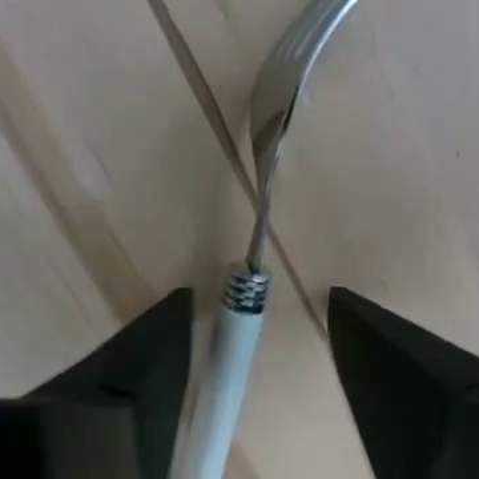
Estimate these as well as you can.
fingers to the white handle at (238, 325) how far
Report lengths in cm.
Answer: 1.2 cm in a straight line.
